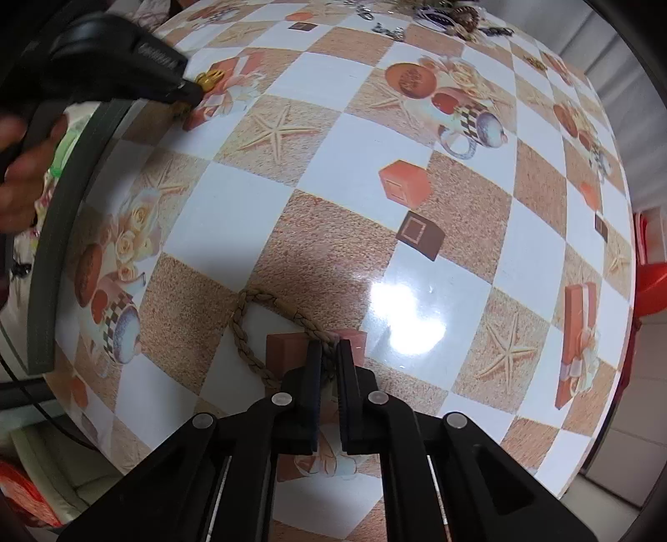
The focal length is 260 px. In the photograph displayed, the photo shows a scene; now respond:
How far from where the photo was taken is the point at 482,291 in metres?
0.129

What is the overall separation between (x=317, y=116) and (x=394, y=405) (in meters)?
0.167

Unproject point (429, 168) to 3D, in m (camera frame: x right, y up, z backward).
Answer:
(0.063, 0.071, -0.138)

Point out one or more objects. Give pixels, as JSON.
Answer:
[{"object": "braided band", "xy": [250, 329]}]

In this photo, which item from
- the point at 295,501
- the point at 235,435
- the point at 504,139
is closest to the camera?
the point at 235,435

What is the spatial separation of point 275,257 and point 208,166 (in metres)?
0.080

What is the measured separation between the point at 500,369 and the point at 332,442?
4.26 inches

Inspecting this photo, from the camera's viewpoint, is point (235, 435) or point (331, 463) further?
point (331, 463)

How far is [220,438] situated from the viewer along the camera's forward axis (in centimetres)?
6.3

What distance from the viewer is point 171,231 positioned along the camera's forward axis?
0.454 feet

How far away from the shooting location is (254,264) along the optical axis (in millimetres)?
135

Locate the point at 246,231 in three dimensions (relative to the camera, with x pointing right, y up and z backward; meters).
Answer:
(-0.045, 0.030, -0.137)

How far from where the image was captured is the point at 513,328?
126 millimetres

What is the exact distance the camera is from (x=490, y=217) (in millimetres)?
133

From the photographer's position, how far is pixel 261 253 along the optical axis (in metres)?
0.135

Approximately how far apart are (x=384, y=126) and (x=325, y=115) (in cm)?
4.0

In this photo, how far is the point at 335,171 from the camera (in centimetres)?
13.9

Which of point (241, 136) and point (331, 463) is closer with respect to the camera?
point (331, 463)
